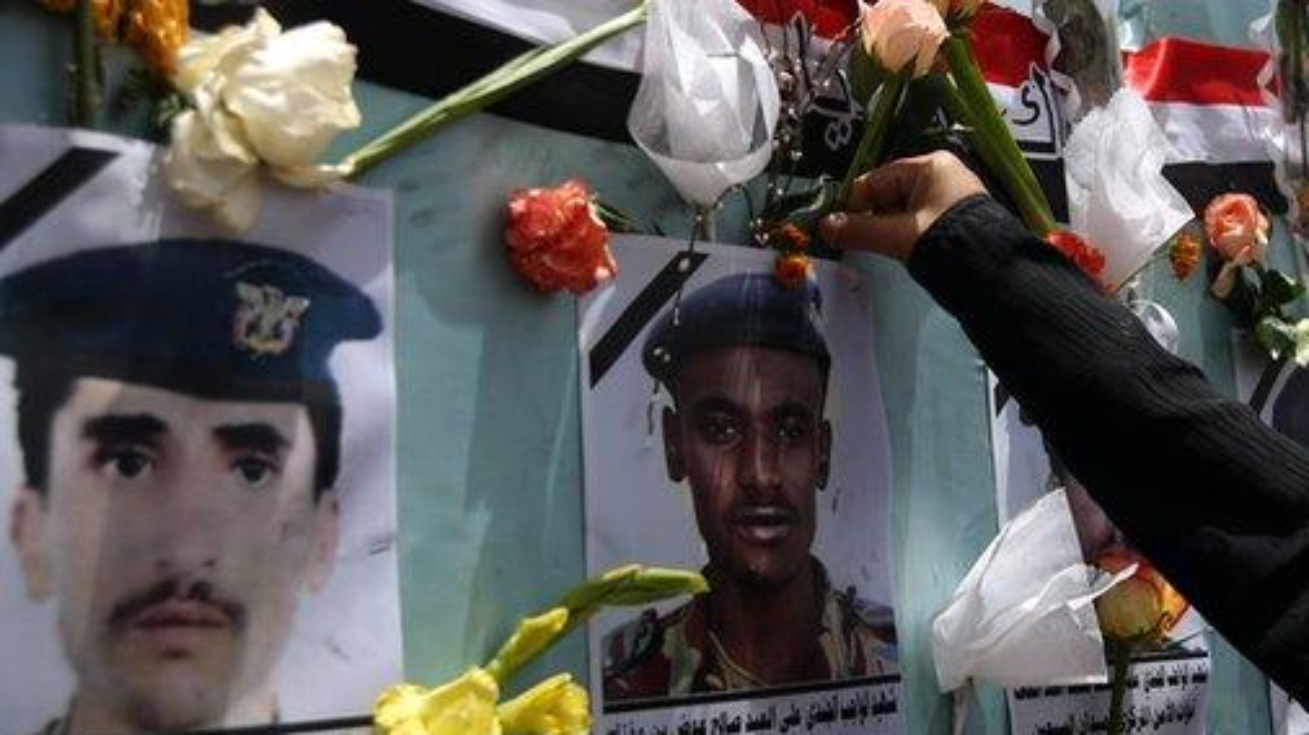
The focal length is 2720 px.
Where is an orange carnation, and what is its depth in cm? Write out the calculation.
Pixel: (557, 239)
Edges: (518, 192), (598, 283)
Apparent size = √((598 - 518)² + (283 - 192)²) = 121 px
Physical size ≈ 5.1 cm
Depth = focal length · physical size / apparent size = 2720 · 5.1 / 121 = 114.6 cm
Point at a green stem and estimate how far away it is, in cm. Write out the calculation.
Pixel: (490, 89)
Edges: (342, 166), (648, 6)
Apparent size = √((648 - 342)² + (166 - 6)²) = 345 px
Physical size ≈ 14.6 cm
Depth = focal length · physical size / apparent size = 2720 · 14.6 / 345 = 115.1 cm
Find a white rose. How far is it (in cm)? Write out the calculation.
Pixel: (259, 115)
Edges: (187, 203), (329, 24)
Apparent size = √((329 - 187)² + (203 - 24)²) = 228 px
Physical size ≈ 8.7 cm
Depth = focal length · physical size / apparent size = 2720 · 8.7 / 228 = 103.8 cm
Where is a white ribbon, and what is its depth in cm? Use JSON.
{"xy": [702, 84], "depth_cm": 118.4}
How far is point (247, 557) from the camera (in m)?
1.05
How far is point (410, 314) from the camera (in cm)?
112.0
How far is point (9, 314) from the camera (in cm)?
99.0
